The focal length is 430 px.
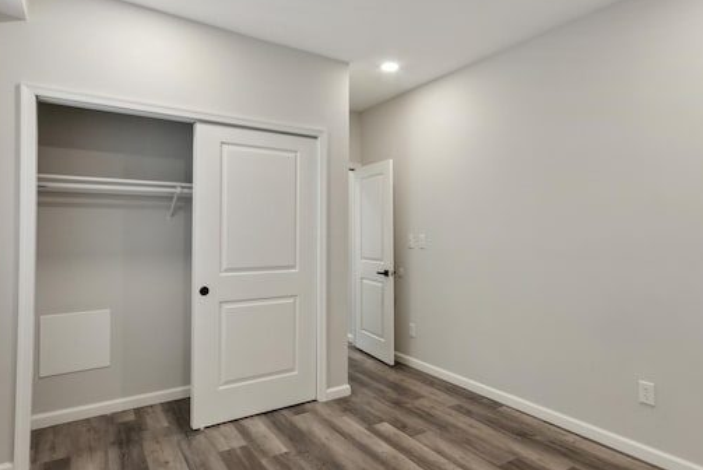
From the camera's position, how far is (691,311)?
7.33 feet

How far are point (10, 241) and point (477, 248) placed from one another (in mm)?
3062

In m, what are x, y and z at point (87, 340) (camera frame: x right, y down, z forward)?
(-1.81, 0.72, 3.01)

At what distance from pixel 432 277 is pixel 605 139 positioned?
1851mm

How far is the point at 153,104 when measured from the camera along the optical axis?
272 cm

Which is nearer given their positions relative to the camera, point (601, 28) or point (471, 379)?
point (601, 28)

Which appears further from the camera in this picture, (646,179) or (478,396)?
(478,396)

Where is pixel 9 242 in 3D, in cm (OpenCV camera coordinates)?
(-179, 4, 231)

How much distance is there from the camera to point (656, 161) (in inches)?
93.5

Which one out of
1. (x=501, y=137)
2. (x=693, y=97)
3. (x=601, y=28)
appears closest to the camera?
(x=693, y=97)

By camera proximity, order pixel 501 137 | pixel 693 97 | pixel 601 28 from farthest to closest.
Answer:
1. pixel 501 137
2. pixel 601 28
3. pixel 693 97

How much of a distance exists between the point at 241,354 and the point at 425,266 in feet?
6.08

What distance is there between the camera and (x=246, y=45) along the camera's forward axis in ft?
10.1

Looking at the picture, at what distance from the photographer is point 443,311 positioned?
3822 mm

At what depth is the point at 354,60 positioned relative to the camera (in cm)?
347

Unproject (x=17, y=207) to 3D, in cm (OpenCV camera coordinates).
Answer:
(-177, -14, 233)

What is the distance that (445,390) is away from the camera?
139 inches

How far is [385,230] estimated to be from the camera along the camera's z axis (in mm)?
4218

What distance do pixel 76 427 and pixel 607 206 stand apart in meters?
3.68

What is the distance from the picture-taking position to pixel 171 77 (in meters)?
2.79

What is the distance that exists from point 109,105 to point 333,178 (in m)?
1.55

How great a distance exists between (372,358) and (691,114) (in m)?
3.35
